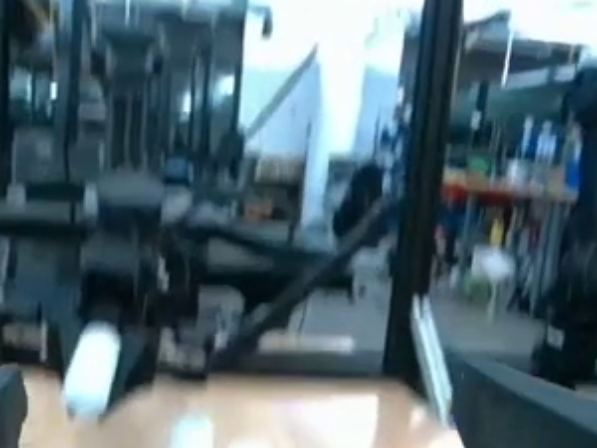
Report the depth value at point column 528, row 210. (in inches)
The camera is 179.4 inches from point column 528, row 210.
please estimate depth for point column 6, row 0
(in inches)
45.1 inches or so.
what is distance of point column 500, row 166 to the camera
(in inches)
Looks like 191.2 inches.
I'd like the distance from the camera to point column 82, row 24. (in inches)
I'd estimate 47.2 inches.
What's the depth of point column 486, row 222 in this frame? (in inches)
Point column 486, row 222 sits about 184.4 inches away.
